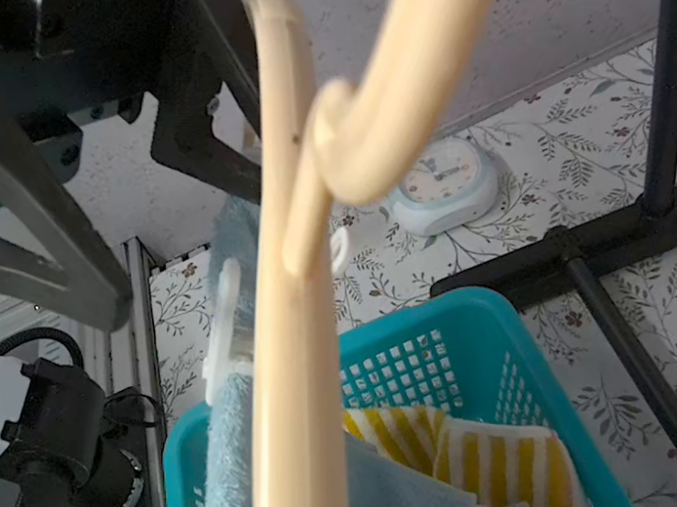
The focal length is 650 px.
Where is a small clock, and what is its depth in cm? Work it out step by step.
Position in the image: (444, 194)
Edge pixels: (415, 233), (480, 151)
Span in pixels = √((480 - 415)² + (233 - 151)²) = 105 px
Real span ≈ 10.2 cm
Depth = focal length × real span / span in pixels = 650 × 10.2 / 105 = 63.1 cm
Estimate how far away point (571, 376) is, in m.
0.52
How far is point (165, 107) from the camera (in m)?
0.22
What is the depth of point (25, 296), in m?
0.17
